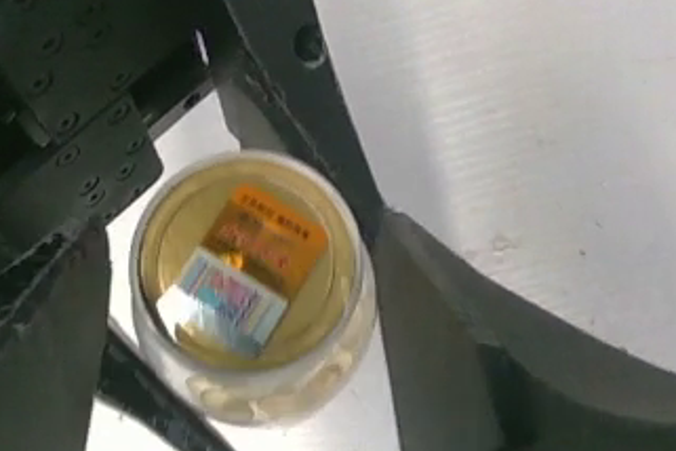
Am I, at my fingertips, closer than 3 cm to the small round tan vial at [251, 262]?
Yep
